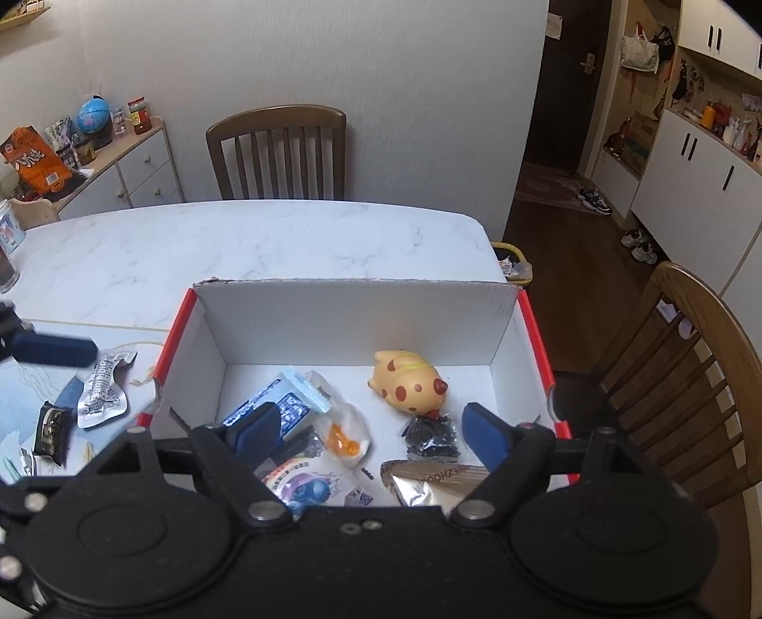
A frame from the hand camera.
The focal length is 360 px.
Does the yellow spotted toy pig measure wider than 8.1 cm across?
Nope.
If you stretched a string from the silver foil sachet near (102, 388) straight to the small black crinkled packet near (431, 436), how long would it be? (Unit: cm) Answer in a sentence.
Measured in 3D, the distance from the silver foil sachet to the small black crinkled packet is 34.1 cm.
How far apart, point to point, are the yellow spotted toy pig near (409, 383) and the gold foil pouch near (428, 481)? (Unit: cm) Answer in a sentence.
The Euclidean distance from the yellow spotted toy pig to the gold foil pouch measures 7.7 cm.
Figure out whether the silver foil sachet or the gold foil pouch is nearer the camera. Answer in a sentence.
Looking at the gold foil pouch and the silver foil sachet, what sits nearer the lens is the gold foil pouch.
what is distance of the yellow spotted toy pig to the camera
(Unit: cm) Answer in a sentence.
Along the camera's viewing axis, the yellow spotted toy pig is 26.9 cm out.
